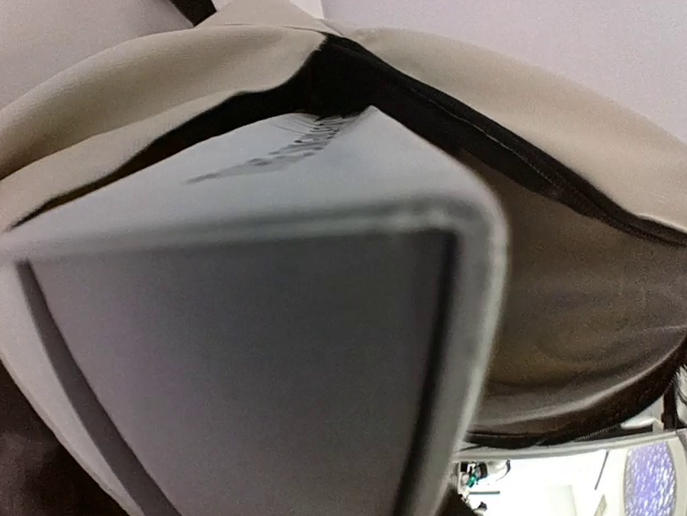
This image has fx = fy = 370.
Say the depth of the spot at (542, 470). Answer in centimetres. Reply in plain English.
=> Relative to the camera, the spot at (542, 470) sits at a depth of 383.1 centimetres.
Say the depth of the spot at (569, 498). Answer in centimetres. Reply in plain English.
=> Relative to the camera, the spot at (569, 498) sits at a depth of 352.8 centimetres.
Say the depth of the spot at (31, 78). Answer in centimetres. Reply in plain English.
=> Relative to the camera, the spot at (31, 78) sits at a depth of 13.5 centimetres.
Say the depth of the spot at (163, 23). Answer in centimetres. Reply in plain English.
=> Relative to the camera, the spot at (163, 23) sits at a depth of 22.8 centimetres.
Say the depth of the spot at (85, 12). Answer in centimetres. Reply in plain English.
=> Relative to the camera, the spot at (85, 12) sits at a depth of 16.1 centimetres.
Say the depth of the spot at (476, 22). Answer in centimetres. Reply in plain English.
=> Relative to the camera, the spot at (476, 22) sits at a depth of 55.3 centimetres.
